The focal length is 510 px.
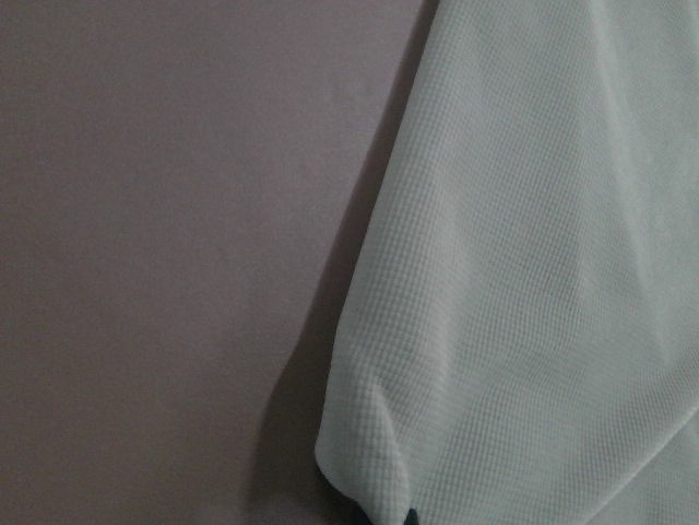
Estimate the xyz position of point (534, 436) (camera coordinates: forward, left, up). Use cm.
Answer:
(19.5, -7.1, -6.6)

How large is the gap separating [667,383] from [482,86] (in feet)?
0.548

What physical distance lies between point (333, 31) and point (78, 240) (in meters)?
0.106

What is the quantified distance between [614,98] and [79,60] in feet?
0.747

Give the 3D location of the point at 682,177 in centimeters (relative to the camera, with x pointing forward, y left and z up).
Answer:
(26.7, -17.5, 4.6)

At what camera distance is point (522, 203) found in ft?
0.674

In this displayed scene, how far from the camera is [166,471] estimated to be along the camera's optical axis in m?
0.138

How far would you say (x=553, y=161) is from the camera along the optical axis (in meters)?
0.218

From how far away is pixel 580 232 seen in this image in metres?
0.221

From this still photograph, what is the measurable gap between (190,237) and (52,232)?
0.112 feet

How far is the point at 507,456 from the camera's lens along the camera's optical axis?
18.6 centimetres

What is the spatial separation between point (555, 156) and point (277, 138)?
12.6cm

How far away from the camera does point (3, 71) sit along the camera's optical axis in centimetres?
12.6

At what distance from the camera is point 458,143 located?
188 mm

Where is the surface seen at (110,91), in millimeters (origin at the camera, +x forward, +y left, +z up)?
(137, 65, 47)

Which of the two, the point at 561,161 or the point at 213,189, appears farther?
the point at 561,161

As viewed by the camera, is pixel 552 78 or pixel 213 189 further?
pixel 552 78

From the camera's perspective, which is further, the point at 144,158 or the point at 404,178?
the point at 404,178

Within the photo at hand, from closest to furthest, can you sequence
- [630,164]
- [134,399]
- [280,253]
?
[134,399] < [280,253] < [630,164]

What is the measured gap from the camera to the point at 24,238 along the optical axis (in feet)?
0.412

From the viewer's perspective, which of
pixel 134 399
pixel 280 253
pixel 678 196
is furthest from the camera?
pixel 678 196

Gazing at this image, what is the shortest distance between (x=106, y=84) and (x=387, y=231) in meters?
0.092

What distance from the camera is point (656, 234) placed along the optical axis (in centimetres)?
25.2
